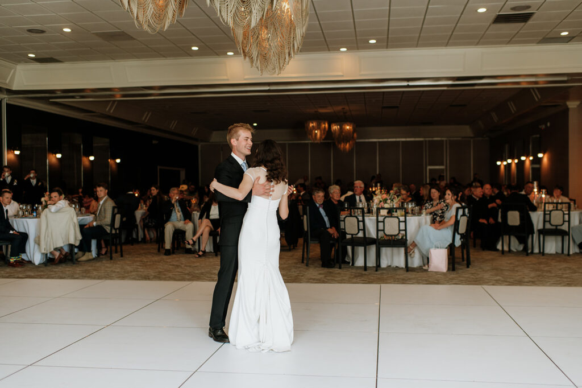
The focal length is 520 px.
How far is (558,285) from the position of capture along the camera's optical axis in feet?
21.2

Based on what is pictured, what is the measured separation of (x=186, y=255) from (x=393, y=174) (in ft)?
45.9

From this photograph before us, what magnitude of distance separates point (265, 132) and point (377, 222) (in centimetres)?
1530

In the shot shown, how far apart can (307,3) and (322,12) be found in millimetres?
3650

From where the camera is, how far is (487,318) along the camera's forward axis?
14.8 ft

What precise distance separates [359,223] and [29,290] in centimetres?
473

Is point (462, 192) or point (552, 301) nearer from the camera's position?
point (552, 301)

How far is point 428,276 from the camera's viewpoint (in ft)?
23.8

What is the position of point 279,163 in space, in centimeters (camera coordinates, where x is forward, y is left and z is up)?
(378, 8, 22)

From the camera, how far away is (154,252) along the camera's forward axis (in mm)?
10289

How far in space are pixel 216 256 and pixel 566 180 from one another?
378 inches

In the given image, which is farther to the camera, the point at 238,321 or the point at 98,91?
the point at 98,91

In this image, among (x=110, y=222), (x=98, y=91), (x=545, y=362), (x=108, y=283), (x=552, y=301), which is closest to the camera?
(x=545, y=362)

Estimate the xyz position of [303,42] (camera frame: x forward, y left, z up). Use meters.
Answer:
(9.16, -0.23, 2.67)

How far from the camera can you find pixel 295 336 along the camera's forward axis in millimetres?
4039

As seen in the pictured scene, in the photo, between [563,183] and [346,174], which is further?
[346,174]

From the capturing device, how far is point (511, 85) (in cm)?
1002

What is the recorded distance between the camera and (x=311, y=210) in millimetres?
8406

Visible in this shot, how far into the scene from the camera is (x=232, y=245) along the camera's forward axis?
393 cm

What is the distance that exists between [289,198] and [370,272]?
5042 millimetres

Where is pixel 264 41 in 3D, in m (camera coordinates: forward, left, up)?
(4.50, 0.23, 1.33)

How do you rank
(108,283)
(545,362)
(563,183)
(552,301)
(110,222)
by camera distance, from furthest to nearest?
(563,183) → (110,222) → (108,283) → (552,301) → (545,362)

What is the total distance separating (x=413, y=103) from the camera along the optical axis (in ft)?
50.1
